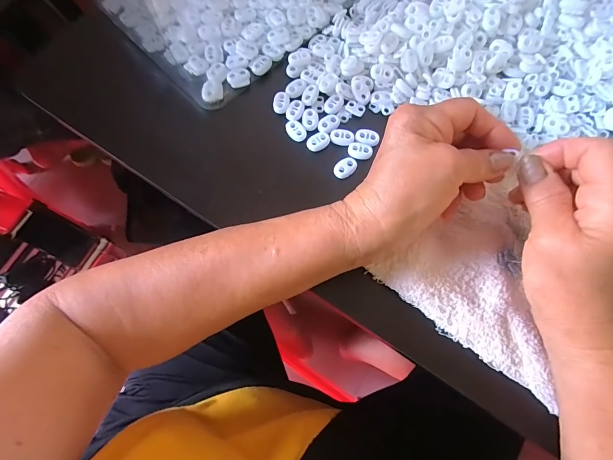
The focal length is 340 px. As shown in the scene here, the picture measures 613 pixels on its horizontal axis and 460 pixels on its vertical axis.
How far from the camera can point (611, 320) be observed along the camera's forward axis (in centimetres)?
19.3

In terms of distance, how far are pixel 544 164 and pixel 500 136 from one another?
0.03 m

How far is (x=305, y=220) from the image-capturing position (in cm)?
22.6

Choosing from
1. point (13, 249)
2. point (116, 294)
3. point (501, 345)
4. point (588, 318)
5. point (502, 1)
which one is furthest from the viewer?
point (13, 249)

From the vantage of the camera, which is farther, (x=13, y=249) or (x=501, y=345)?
(x=13, y=249)

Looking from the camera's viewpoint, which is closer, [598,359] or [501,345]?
[598,359]

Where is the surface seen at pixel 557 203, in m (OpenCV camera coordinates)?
(0.155, -0.016, 0.207)

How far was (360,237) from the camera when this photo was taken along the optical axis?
0.22 metres

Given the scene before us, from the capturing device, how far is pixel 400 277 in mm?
264

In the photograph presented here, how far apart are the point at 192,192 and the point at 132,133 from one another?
15.0 centimetres

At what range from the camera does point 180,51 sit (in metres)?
0.33

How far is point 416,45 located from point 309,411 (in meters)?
0.35

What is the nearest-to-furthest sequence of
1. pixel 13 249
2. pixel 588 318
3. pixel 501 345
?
pixel 588 318 → pixel 501 345 → pixel 13 249

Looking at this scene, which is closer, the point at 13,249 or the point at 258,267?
the point at 258,267

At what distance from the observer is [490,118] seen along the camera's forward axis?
0.753 ft

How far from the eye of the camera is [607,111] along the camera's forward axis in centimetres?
31.1

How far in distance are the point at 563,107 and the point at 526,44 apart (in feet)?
0.23

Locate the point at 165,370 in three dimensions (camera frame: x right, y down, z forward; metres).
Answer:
(-0.178, 0.176, 0.423)

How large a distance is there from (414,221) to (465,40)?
21.9cm

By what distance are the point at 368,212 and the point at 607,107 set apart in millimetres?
279

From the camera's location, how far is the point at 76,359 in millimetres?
204

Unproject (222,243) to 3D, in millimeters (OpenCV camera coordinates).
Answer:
(-58, 9, 232)

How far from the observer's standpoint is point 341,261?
231mm
